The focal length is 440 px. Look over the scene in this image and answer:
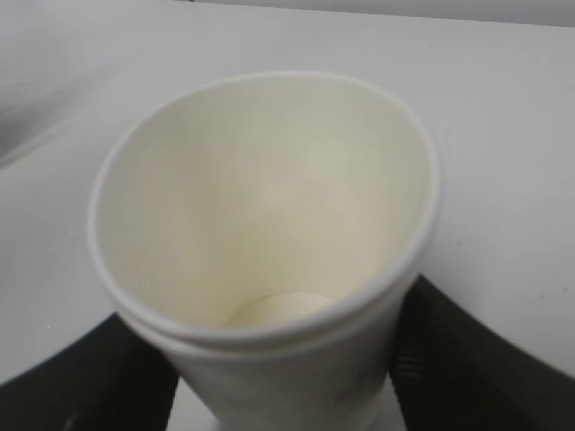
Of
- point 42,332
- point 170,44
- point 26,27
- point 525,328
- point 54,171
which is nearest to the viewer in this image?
point 525,328

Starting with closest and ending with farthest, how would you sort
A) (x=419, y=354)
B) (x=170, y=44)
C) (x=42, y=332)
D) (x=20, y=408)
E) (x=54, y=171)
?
(x=20, y=408) < (x=419, y=354) < (x=42, y=332) < (x=54, y=171) < (x=170, y=44)

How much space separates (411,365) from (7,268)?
0.190 metres

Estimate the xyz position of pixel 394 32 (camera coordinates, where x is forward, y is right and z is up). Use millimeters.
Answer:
(342, 81, 129)

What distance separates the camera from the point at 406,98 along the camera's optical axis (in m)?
0.268

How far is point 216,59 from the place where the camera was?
356mm

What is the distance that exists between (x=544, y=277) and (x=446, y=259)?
3.3 cm

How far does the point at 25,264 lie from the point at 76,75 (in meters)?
0.222

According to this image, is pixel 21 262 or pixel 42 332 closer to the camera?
pixel 42 332

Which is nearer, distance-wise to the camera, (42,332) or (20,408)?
(20,408)

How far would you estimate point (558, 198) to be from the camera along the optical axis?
18.8 centimetres

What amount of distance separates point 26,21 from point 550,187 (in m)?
0.581

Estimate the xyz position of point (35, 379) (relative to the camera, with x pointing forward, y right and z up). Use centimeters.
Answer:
(7.0, -4.0, -2.9)

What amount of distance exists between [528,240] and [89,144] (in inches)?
9.95

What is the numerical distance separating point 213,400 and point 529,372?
0.062 meters

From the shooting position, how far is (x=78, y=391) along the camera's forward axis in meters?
0.068

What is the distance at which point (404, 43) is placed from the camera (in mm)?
326

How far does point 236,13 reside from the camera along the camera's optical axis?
435 mm

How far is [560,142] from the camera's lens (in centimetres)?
21.5

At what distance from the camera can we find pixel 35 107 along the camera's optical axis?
339 millimetres

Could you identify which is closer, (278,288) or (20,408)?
(20,408)

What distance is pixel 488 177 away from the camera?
0.204m

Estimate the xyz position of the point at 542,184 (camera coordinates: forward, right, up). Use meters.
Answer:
(0.196, 0.111, 0.006)
